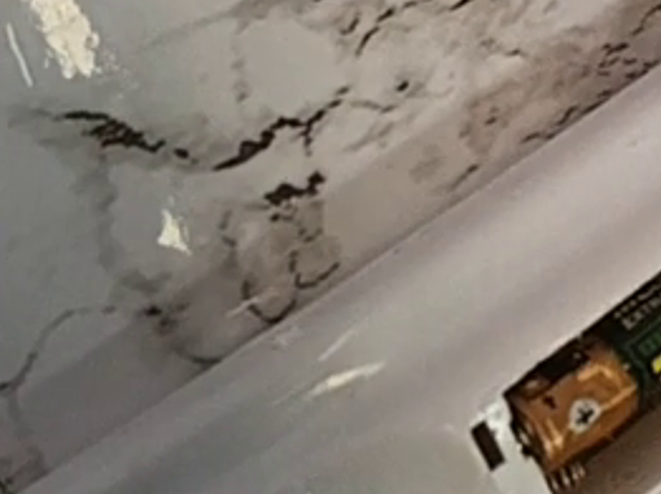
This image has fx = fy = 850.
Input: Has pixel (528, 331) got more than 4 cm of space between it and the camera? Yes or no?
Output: Yes
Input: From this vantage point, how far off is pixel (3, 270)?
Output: 8.6 cm
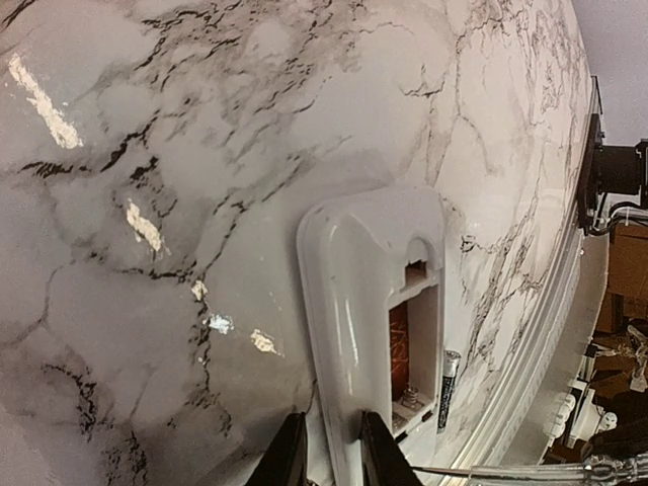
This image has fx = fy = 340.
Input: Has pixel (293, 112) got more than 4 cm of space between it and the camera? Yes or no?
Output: Yes
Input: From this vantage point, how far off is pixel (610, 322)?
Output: 208.2 cm
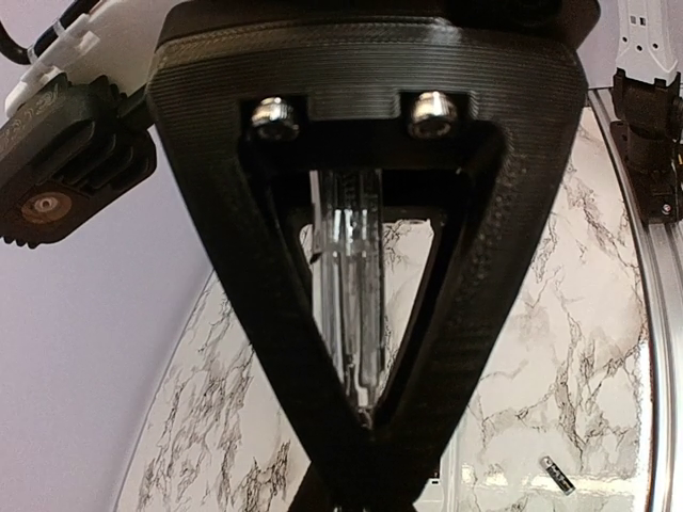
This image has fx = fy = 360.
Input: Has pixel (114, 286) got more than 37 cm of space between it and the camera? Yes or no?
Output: Yes
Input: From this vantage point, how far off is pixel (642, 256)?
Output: 30.5 cm
